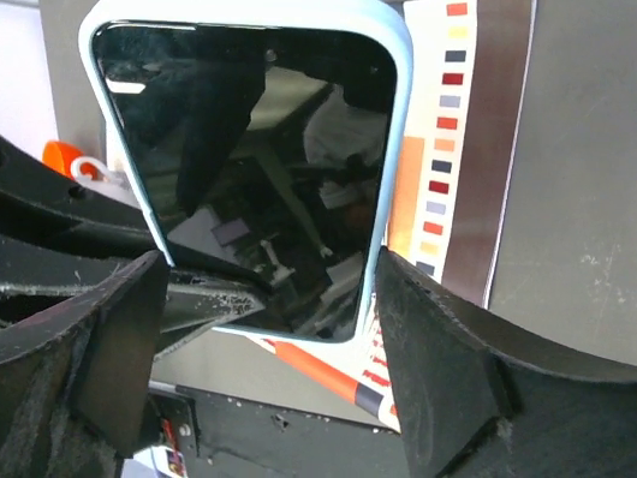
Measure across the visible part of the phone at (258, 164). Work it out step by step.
Physical size ≈ 7.4 cm
Endpoints: (122, 158), (395, 170)
Apparent size = sqrt((395 - 122)^2 + (170 - 158)^2) = 273 px
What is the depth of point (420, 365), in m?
0.100
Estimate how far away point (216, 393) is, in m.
0.537
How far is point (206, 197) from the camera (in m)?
0.140
